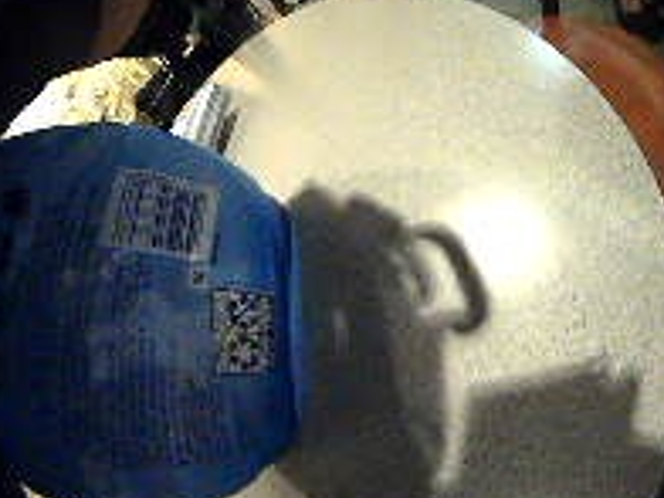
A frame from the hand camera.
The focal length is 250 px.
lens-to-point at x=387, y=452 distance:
6.0cm
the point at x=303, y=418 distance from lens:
8.4cm
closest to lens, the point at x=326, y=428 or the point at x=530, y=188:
the point at x=530, y=188
